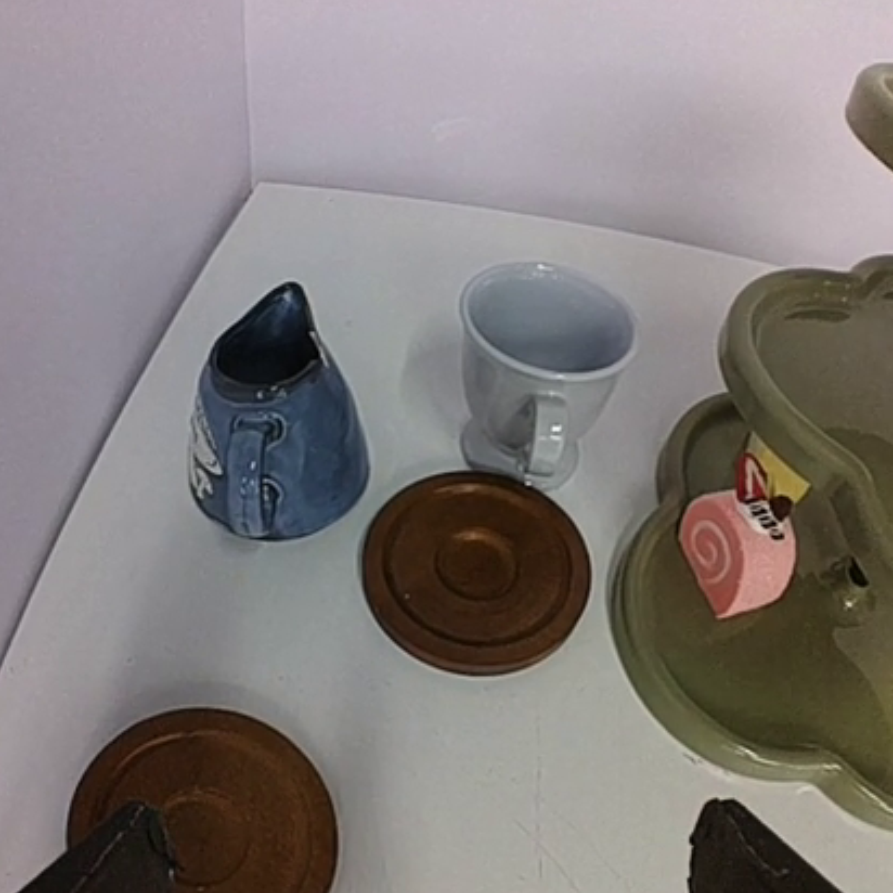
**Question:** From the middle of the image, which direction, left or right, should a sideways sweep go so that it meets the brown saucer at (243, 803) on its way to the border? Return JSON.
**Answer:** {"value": "left"}

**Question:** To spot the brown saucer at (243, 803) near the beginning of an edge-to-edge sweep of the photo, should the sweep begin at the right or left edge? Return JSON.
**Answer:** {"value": "left"}

